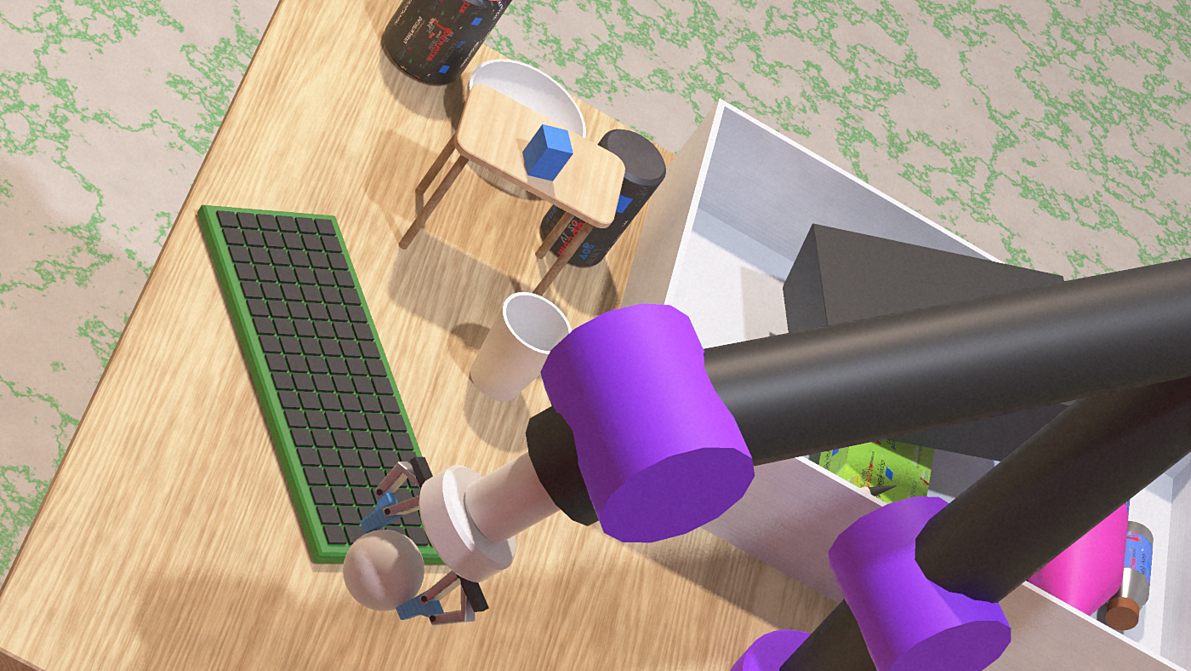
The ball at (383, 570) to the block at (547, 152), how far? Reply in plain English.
About 0.62 m, straight-line.
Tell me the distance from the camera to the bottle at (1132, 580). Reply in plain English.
Around 3.00 m.
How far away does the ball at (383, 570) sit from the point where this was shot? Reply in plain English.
It's 2.25 m away.
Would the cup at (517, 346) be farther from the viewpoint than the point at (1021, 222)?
No
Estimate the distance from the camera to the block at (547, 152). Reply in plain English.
Its depth is about 2.77 m.
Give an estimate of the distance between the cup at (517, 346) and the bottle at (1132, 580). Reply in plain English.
Around 0.65 m.
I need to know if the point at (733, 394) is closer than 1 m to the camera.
No
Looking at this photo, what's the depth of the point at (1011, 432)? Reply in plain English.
The point at (1011, 432) sits about 2.91 m away.
